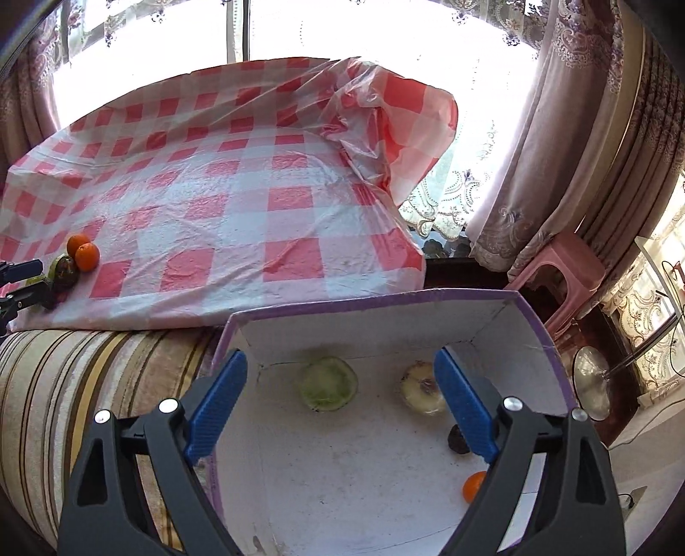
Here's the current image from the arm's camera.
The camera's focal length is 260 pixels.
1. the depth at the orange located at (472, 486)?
Approx. 0.194 m.
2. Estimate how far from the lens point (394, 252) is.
Approx. 0.269 m.
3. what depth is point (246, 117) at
Approx. 0.507 m.
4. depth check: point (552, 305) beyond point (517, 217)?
Yes.
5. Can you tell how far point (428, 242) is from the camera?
Approx. 1.209 m.
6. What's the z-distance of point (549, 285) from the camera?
Approx. 1.107 m.
